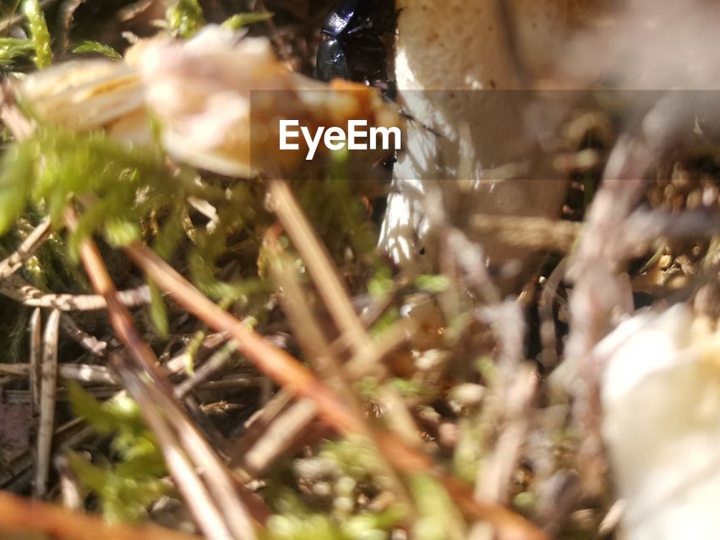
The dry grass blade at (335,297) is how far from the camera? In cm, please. 13.4
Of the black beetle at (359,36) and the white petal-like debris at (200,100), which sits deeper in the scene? black beetle
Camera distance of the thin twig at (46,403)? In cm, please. 14.4
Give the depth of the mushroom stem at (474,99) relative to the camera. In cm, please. 15.7
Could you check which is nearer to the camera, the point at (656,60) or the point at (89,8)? point at (656,60)
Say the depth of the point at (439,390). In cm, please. 13.9
